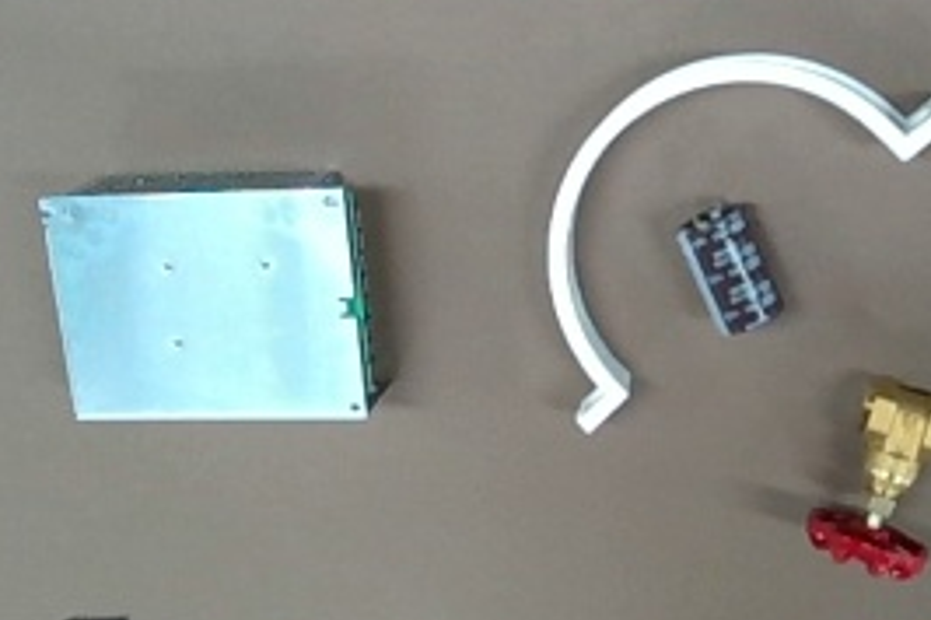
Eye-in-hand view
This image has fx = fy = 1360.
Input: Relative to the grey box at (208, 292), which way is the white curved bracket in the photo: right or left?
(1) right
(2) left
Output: 1
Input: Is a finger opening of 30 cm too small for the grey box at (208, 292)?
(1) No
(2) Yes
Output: 1
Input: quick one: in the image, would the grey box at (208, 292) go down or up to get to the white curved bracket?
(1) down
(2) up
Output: 2
